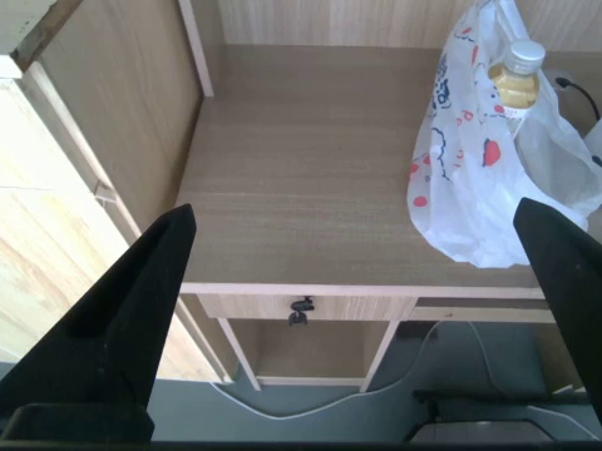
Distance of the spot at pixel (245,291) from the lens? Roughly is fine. 49 cm
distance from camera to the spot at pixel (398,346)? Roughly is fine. 116 cm
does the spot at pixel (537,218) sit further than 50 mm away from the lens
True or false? true
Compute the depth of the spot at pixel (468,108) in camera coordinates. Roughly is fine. 48 cm
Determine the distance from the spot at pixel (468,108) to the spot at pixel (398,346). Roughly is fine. 84 cm
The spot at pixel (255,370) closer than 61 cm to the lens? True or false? false
